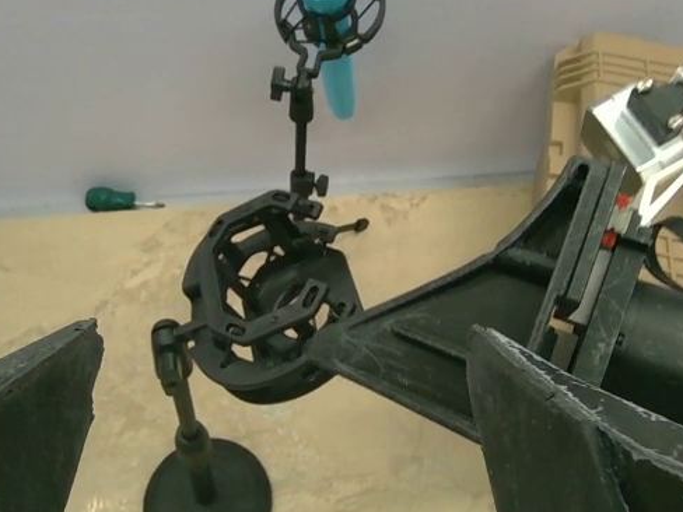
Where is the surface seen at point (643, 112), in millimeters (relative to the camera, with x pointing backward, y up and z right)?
(-243, 57, 121)

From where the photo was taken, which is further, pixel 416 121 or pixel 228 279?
pixel 416 121

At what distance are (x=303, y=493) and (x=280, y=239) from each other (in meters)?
0.304

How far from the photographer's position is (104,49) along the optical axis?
604 millimetres

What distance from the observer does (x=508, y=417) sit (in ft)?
0.388

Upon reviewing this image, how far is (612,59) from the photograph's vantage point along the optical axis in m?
0.621

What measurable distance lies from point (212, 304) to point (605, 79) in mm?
493

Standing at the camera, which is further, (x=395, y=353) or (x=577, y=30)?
(x=577, y=30)

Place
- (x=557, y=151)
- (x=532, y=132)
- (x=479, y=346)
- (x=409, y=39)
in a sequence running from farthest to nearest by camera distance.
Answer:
(x=532, y=132) → (x=409, y=39) → (x=557, y=151) → (x=479, y=346)

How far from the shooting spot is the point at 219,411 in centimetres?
57.9

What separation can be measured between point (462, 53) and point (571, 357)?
20.95 inches

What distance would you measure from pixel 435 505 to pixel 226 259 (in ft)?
1.115

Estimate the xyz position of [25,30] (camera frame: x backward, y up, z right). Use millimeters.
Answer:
(-575, 224, -313)

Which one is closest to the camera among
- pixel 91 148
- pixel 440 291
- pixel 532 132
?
pixel 440 291

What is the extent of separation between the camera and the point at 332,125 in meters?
0.726

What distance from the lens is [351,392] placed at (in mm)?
596

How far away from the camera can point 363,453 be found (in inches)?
22.14

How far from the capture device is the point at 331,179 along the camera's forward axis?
78.8 centimetres

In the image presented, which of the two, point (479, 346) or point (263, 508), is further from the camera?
point (263, 508)

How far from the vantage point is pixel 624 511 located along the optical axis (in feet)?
0.254

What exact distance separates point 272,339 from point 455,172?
592mm

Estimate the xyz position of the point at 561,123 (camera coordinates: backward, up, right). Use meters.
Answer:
(-0.598, 0.131, 0.217)

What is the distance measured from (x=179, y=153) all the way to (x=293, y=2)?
0.260 meters
